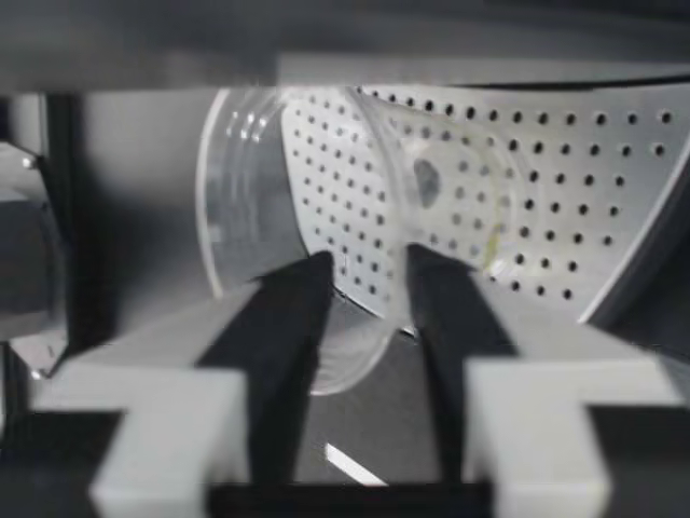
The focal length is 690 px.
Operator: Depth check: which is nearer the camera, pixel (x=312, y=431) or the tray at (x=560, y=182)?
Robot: The tray at (x=560, y=182).
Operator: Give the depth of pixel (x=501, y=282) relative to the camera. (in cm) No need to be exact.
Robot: 23 cm.
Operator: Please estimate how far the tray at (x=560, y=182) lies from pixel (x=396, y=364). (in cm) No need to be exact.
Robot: 13 cm.
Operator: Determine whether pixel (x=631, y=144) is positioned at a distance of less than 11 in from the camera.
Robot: Yes.
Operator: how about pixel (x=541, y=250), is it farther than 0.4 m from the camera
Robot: No.
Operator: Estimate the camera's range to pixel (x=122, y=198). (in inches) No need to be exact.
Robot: 20 in.
